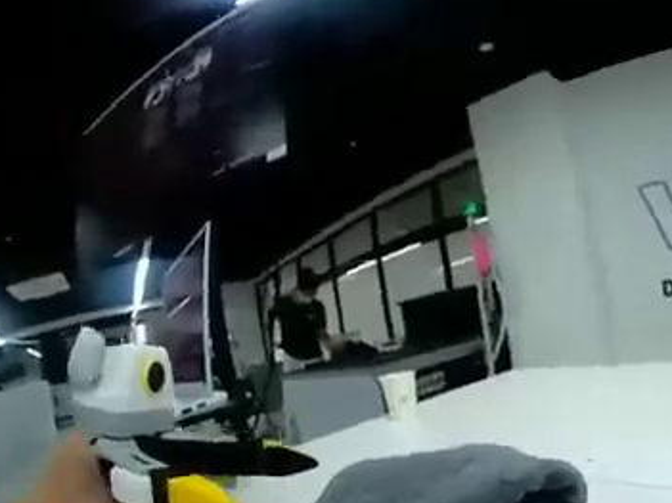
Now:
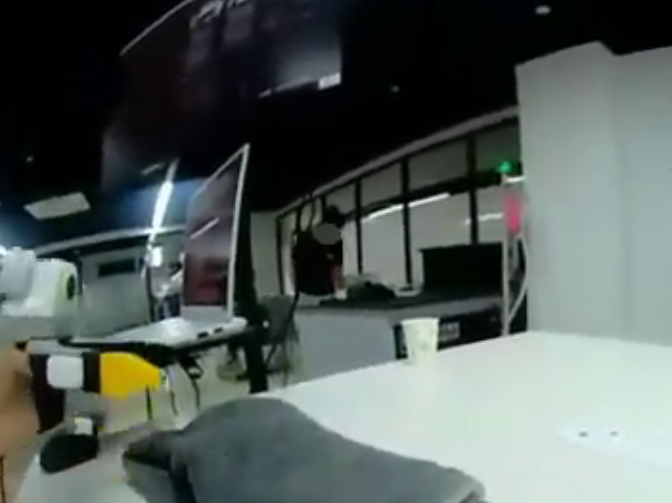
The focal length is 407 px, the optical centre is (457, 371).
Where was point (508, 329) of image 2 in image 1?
[493, 370]
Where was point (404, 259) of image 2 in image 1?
[384, 314]
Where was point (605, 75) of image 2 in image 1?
[555, 103]
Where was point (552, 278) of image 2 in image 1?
[529, 313]
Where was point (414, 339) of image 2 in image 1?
[394, 394]
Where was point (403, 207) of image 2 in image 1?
[376, 262]
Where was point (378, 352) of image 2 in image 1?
[364, 410]
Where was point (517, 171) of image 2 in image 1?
[482, 211]
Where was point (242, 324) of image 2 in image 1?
[223, 397]
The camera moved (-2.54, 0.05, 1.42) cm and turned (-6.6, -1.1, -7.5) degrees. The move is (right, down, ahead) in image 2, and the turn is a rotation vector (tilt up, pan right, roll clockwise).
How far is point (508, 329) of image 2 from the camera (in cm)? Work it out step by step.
Same point in image 1: (493, 370)
Lens distortion: small
Corrected for the turn = (493, 370) rotated by (6.6, 1.1, 7.5) degrees = (504, 328)
Disparity in x = 504 − 508 = -4 px, too small to triangulate
Depth ≈ 283.7 cm
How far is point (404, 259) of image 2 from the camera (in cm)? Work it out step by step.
Same point in image 1: (384, 314)
Lens distortion: small
Corrected for the turn = (384, 314) rotated by (6.6, 1.1, 7.5) degrees = (402, 257)
Disparity in x = 402 − 404 = -2 px, too small to triangulate
Depth ≈ 443.9 cm
